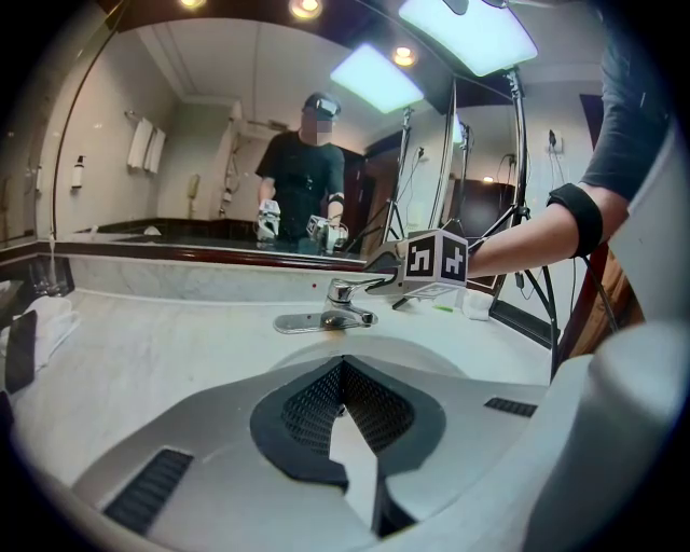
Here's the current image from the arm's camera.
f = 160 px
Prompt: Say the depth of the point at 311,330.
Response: ~33.7 cm

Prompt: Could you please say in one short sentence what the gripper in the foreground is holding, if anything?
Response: The gripper in the foreground does not appear to be holding anything.

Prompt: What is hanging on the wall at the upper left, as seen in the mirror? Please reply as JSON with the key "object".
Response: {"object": "white towels"}

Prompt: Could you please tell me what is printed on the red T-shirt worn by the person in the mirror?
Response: The T-shirt is black, not red.

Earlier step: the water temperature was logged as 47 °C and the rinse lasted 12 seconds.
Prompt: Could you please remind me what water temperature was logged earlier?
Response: It was 47 °C.

